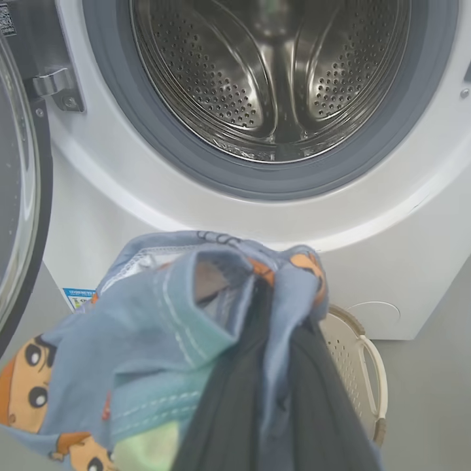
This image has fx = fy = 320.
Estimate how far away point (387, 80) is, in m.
0.327
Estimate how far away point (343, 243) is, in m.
0.415
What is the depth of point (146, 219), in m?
0.379
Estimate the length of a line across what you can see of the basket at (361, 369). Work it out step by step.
Real span ≈ 15.6 cm
Edge pixels: (334, 306), (385, 424)
Span in pixels = √((385 − 334)² + (424 − 306)²) = 129 px
